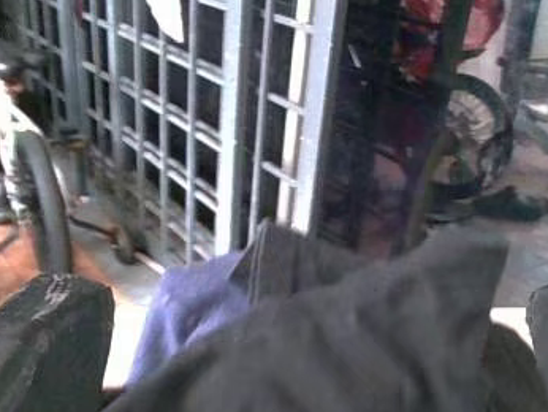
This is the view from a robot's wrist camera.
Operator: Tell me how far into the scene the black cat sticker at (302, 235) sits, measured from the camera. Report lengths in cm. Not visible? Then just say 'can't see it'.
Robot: can't see it
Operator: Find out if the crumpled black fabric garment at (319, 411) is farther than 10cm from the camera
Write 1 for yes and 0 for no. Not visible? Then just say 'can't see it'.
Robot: 1
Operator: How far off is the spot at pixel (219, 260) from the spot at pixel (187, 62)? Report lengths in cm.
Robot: I'd say 101.8cm.
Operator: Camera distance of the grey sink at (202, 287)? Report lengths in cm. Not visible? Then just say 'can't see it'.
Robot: can't see it
